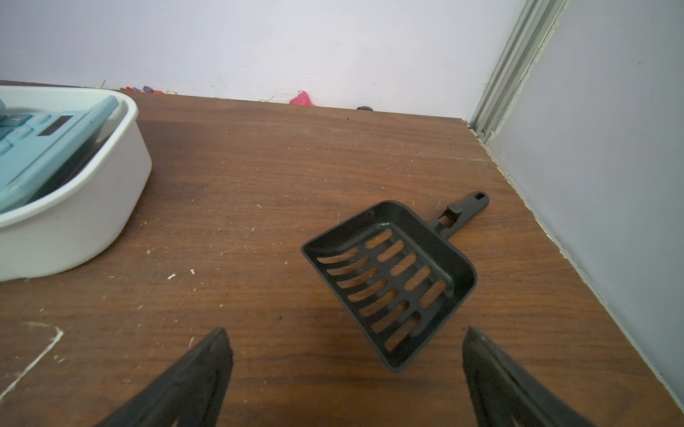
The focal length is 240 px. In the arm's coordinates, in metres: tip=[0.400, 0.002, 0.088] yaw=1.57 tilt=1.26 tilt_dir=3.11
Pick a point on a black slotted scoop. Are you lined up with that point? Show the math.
Black slotted scoop: at (388, 261)
Spot straight below the gripper: (332, 390)
Offset right in the image ~ 0.046 m
Offset up in the image ~ 0.089 m
Image right, in the arm's axes = (cos(yaw), sin(yaw)) = (cos(1.57), sin(1.57)) = (0.001, 1.000)
Image up, in the arm's axes = (-sin(yaw), cos(yaw)) = (-1.000, 0.001)
Move = offset right * image right + offset up * image up = 0.046 * (0.001, 1.000) + 0.089 * (-1.000, 0.001) = (-0.089, 0.046) m
Target = tip + move = (0.400, 0.002) + (-0.089, 0.046) = (0.311, 0.048) m
Distance to move = sqrt((-0.089)**2 + 0.046**2) = 0.100 m
Lined up (within 0.02 m)? 0.100 >= 0.02, so no
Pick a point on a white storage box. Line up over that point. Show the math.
White storage box: at (98, 206)
Spot straight below the gripper: (332, 390)
Offset right in the image ~ -0.174 m
Offset up in the image ~ 0.090 m
Image right, in the arm's axes = (cos(yaw), sin(yaw)) = (cos(1.57), sin(1.57)) = (0.001, 1.000)
Image up, in the arm's axes = (-sin(yaw), cos(yaw)) = (-1.000, 0.001)
Move = offset right * image right + offset up * image up = -0.174 * (0.001, 1.000) + 0.090 * (-1.000, 0.001) = (-0.090, -0.174) m
Target = tip + move = (0.400, 0.002) + (-0.090, -0.174) = (0.310, -0.172) m
Distance to move = sqrt((-0.090)**2 + (-0.174)**2) = 0.196 m
Lined up before the move (within 0.02 m)? 0.196 >= 0.02, so no
